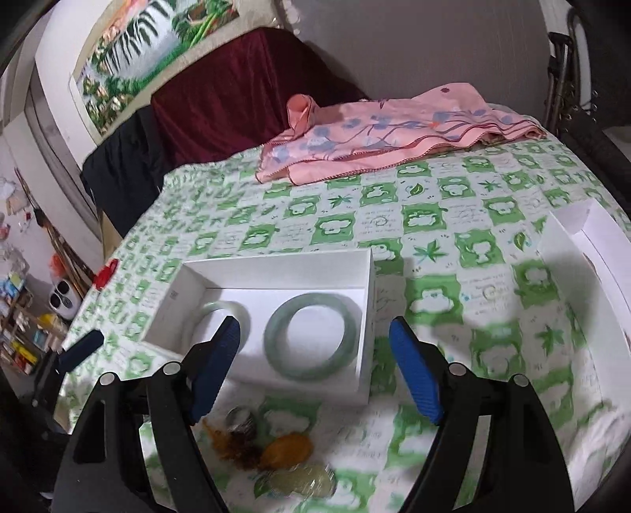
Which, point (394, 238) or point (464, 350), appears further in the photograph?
point (394, 238)

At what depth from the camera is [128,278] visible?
13.19 inches

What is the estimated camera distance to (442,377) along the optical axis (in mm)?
68

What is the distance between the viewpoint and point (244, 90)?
421mm

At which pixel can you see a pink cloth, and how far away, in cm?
(394,133), 31.8 cm

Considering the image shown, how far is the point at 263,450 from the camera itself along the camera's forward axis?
0.395 feet

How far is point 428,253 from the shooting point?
190 millimetres

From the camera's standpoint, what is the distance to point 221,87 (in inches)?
16.62

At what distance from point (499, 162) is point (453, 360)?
10.95 inches

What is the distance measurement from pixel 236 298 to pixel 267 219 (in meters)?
0.118

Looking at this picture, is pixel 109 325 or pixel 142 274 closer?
pixel 109 325

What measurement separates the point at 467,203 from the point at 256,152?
42.8 cm

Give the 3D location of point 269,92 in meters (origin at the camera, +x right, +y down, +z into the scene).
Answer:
(-0.092, -0.351, 0.416)

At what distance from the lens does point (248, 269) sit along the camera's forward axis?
0.199 meters

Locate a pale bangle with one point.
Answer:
(221, 311)

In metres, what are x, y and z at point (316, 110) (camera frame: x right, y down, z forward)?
(0.007, -0.336, 0.474)

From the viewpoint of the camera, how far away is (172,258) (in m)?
0.319

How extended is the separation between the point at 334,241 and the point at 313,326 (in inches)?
3.67
